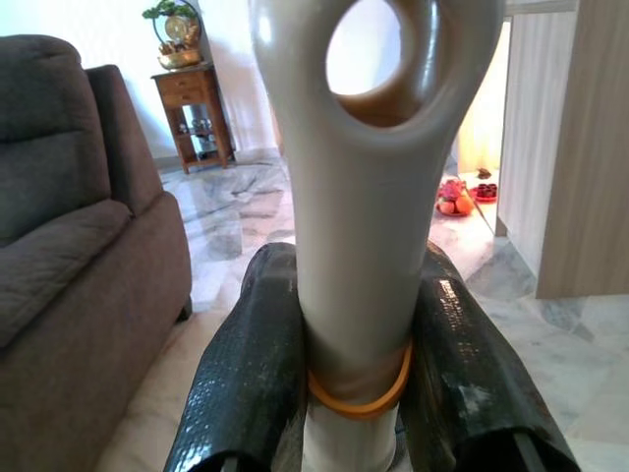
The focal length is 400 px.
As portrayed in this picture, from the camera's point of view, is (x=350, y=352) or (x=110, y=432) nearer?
(x=350, y=352)

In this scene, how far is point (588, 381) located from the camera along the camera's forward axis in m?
0.969

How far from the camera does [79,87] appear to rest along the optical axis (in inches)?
37.13

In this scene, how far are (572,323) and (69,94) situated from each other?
1.446 meters

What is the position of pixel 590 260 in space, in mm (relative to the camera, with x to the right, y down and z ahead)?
(794, 75, 1159)

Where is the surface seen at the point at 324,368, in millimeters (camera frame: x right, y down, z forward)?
(1, 23, 69)

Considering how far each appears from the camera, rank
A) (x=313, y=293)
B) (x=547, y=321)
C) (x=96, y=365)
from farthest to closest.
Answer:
(x=547, y=321) > (x=96, y=365) > (x=313, y=293)

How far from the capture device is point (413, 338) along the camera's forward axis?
69mm

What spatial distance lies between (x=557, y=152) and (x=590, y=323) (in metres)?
0.501

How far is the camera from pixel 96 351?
34.83 inches

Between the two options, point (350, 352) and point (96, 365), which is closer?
point (350, 352)

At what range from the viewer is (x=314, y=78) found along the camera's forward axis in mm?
73

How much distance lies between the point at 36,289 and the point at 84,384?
8.95 inches

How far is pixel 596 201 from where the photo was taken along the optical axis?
106.3 cm

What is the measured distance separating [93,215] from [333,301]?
1.028 m

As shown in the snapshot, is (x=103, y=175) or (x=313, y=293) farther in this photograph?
(x=103, y=175)

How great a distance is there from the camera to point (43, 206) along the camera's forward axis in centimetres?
92.9

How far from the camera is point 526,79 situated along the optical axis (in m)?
1.205

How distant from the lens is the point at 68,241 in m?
0.866

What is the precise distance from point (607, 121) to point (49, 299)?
1325mm

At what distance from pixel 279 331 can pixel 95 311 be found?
971 mm

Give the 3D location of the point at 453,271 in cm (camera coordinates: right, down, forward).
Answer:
(2.8, 0.8, 8.2)

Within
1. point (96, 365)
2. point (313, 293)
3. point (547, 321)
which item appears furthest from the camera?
point (547, 321)
